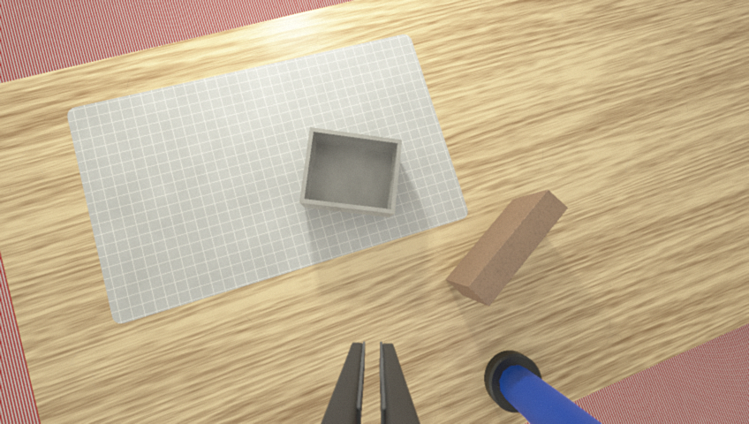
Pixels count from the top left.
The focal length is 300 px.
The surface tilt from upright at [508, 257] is 90 degrees.
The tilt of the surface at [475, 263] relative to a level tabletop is 90 degrees.
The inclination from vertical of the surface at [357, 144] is 1 degree.
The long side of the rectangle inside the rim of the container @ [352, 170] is 0.130 m.
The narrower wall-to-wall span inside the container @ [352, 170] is 0.104 m.
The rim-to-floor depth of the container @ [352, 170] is 0.052 m.
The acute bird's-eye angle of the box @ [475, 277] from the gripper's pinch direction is 49 degrees.
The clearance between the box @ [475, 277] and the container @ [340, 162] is 0.140 m.
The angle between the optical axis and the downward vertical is 8 degrees.
